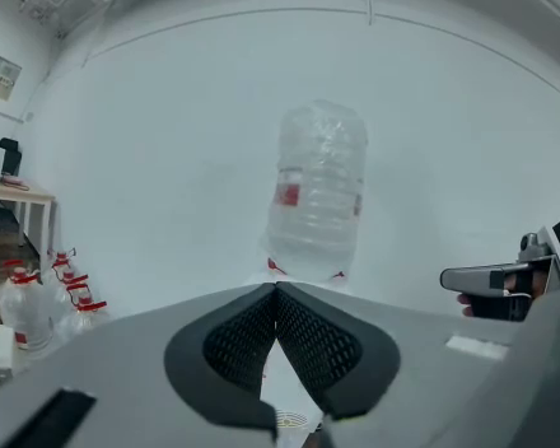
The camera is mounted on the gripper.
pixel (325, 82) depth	0.680 m
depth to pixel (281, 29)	0.688 m
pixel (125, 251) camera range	0.897 m
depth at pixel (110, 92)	0.919 m
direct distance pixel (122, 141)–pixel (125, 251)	0.650 m
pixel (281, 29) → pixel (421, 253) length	1.257 m
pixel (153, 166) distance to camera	0.845 m
